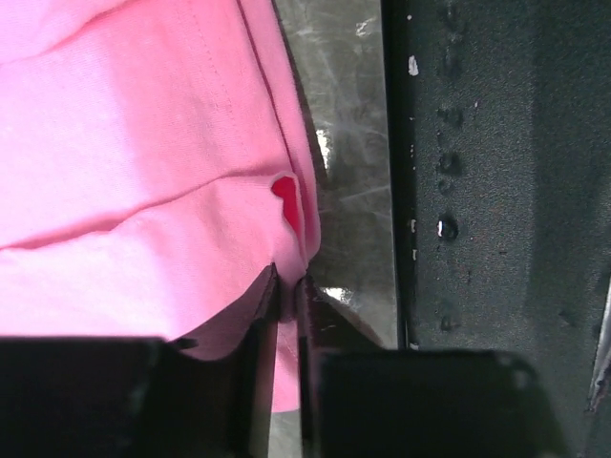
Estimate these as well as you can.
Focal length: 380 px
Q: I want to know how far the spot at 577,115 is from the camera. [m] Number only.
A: 0.105
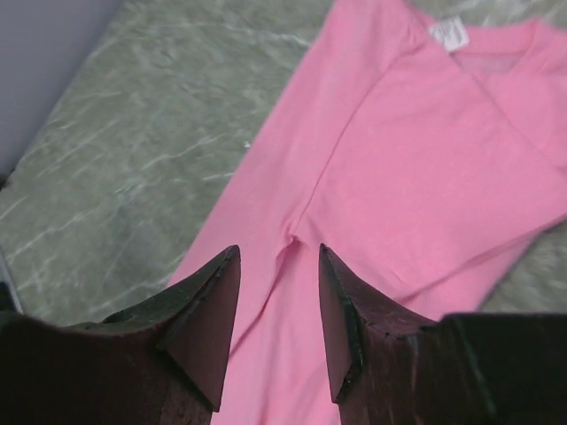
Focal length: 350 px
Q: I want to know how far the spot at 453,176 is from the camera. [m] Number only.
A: 0.284
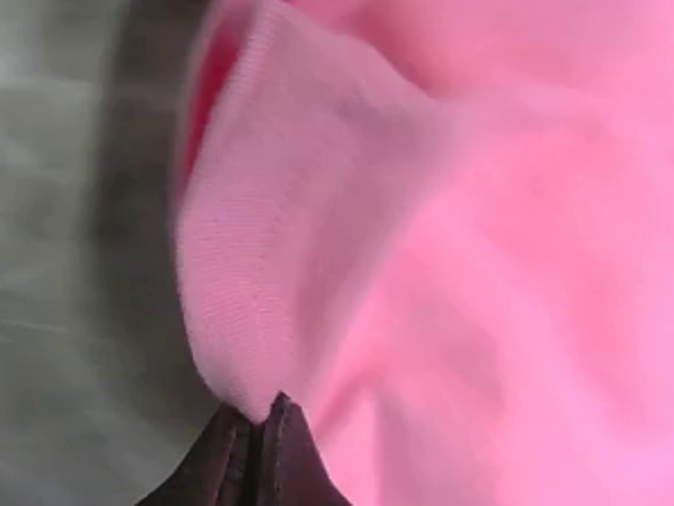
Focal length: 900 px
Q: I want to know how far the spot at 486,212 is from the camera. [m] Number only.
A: 0.166
